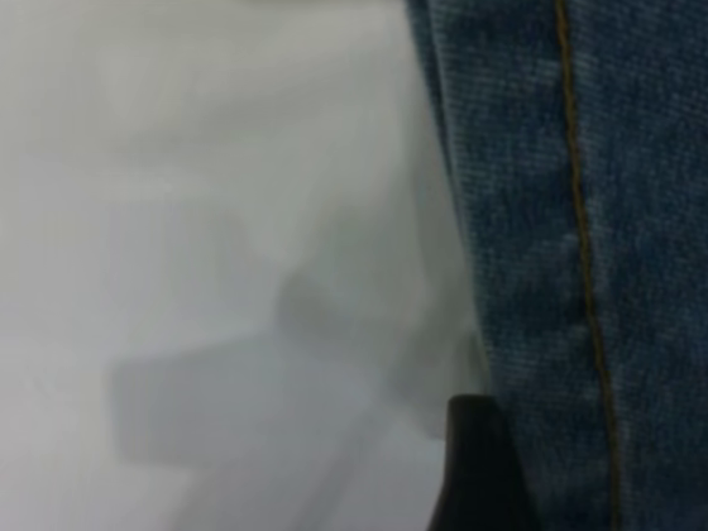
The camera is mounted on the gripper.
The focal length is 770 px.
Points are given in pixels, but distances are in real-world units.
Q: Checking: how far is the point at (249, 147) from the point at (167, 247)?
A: 0.8 inches
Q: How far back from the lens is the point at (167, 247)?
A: 4.8 inches
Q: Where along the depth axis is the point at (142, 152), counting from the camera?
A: 4.6 inches
